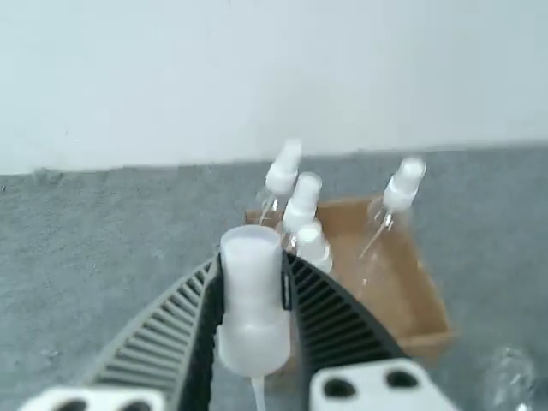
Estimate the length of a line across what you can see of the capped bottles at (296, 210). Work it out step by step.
Physical size ~ 2.3 cm
Endpoints: (286, 206), (314, 218)
Size in the image = sqrt((314 - 286)**2 + (218 - 206)**2) = 30 px
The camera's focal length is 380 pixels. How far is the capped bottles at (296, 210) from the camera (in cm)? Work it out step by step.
Depth = focal length * physical size / size in the image = 380 * 2.3 / 30 = 29.1 cm
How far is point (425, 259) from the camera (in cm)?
42.6
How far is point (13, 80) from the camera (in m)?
0.441
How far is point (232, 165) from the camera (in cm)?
53.8
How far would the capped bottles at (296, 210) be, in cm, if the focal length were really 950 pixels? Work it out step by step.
Depth = focal length * physical size / size in the image = 950 * 2.3 / 30 = 72.8 cm
